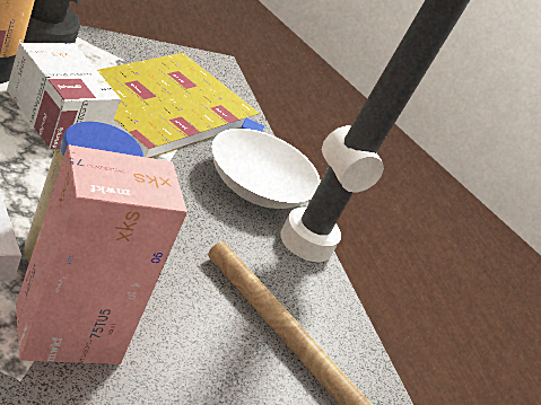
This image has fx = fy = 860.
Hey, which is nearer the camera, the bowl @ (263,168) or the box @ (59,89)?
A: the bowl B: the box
B
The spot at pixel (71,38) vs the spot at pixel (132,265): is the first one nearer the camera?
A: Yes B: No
B
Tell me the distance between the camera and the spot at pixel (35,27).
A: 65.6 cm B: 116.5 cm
B
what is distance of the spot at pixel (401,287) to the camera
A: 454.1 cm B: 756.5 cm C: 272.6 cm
C
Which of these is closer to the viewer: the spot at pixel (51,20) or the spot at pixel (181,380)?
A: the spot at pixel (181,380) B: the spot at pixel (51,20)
A
